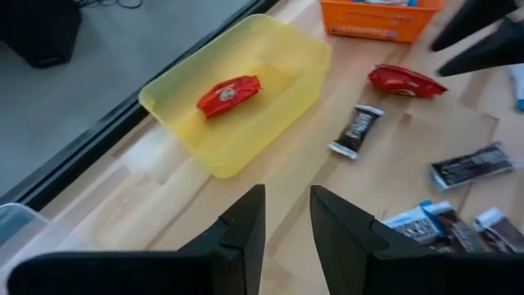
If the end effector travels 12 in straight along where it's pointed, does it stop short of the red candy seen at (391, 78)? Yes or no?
No.
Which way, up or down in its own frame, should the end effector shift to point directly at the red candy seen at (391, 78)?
Up.
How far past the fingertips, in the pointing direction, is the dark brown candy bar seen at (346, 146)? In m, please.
0.174 m.
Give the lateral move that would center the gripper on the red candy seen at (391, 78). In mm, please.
140 mm to the right.
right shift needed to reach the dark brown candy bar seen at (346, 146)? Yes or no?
Yes.
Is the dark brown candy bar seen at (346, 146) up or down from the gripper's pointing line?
Down.
